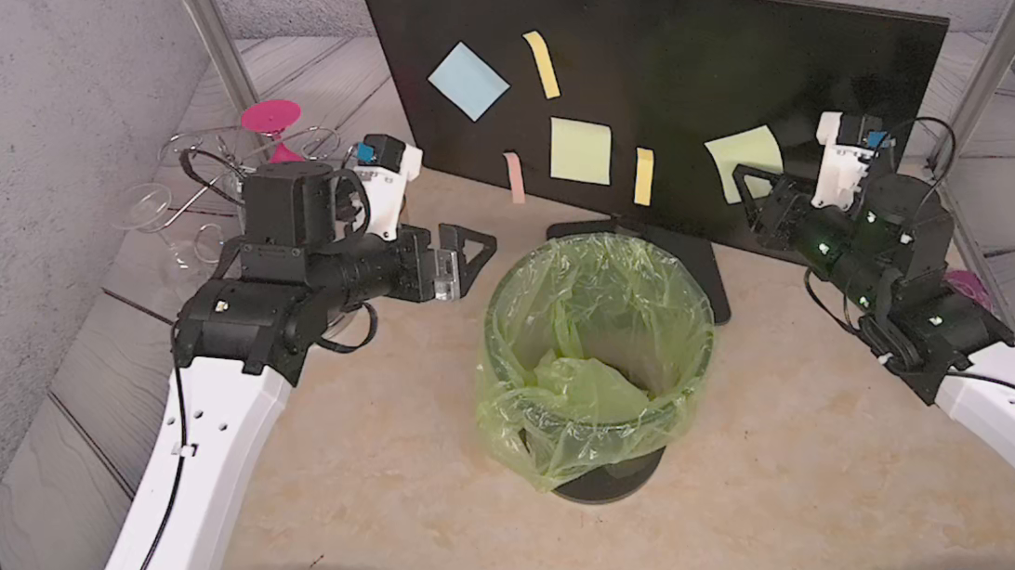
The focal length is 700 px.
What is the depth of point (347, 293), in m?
0.581
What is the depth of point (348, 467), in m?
0.893
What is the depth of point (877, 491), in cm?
86.7
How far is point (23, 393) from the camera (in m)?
0.696
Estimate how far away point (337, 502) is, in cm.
86.7
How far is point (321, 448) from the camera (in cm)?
90.8
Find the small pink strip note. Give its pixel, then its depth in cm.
(517, 182), 93.1 cm
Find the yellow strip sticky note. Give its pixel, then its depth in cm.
(549, 83), 77.2 cm
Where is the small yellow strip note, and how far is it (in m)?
(645, 157), 0.822 m
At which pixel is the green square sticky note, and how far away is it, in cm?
(580, 150), 82.9 cm
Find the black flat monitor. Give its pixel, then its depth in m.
(631, 98), 0.980 m
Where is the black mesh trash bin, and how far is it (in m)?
(595, 344), 0.884 m
